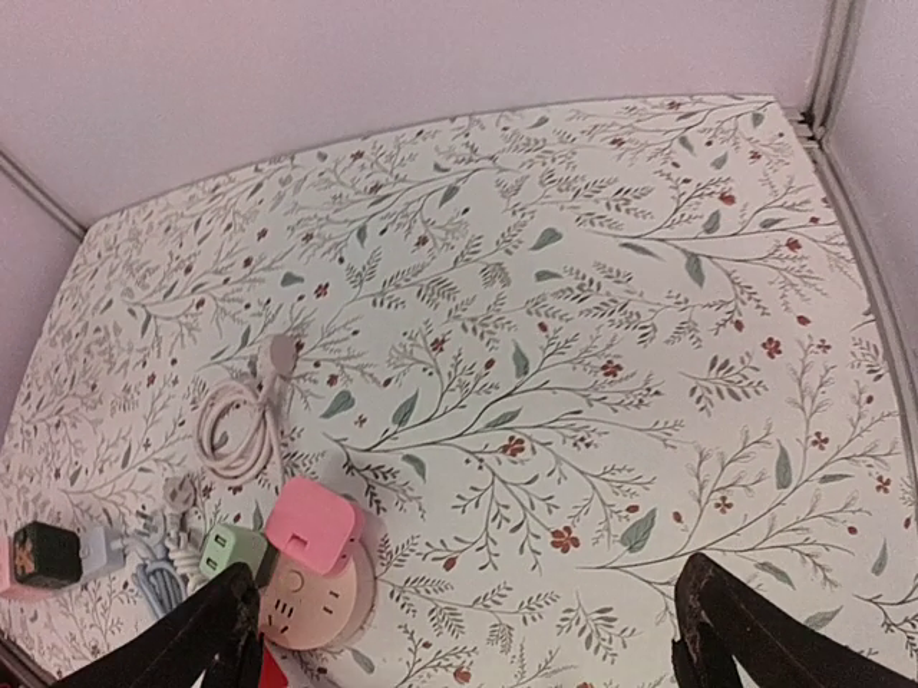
(1) Is the gripper to the right or left of the pink plug in the image?
A. left B. right
Solution: B
(2) Spatially speaking, is the round pink socket on the right-hand side of the gripper?
A. Yes B. No
Solution: B
(3) The gripper should line up with the round pink socket. Does that mean moving down or up in the image?
A. up B. down
Solution: B
